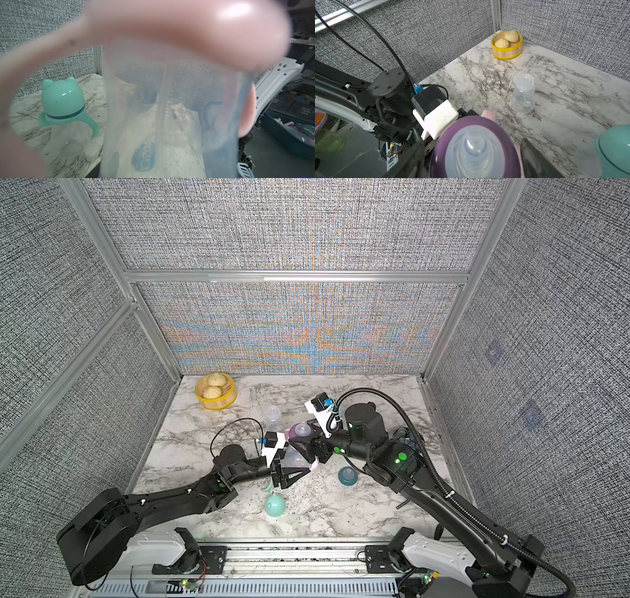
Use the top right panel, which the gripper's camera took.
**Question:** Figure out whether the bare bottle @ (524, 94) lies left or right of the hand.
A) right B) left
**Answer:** A

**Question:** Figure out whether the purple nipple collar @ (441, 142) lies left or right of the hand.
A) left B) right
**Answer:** A

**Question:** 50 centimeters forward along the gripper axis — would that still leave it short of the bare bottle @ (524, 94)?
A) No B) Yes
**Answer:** A

